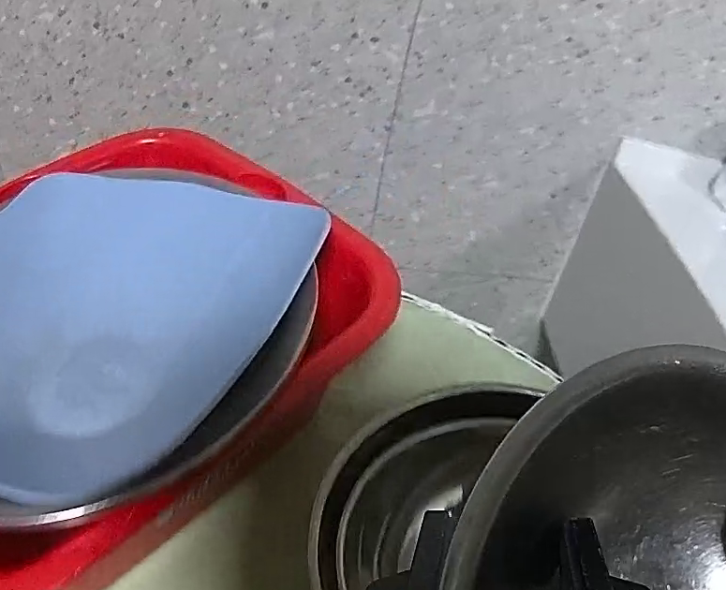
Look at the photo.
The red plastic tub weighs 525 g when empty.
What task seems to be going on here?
Handling or sorting metal bowls

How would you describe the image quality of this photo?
The photo is somewhat soft and smeared in fine detail, but the main objects are easy to make out.

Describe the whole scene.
A red plastic tub holding a round metal dish and a blue, flat-looking piece sits on a pale green surface, with metal bowls to its right. The dark tips of a gripper show at the bottom edge near the bowls. Behind them are a speckled grey floor and a white box-like object.

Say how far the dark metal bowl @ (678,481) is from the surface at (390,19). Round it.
Approximately 91 cm

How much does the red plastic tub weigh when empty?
The red plastic tub weighs 525 g when empty.

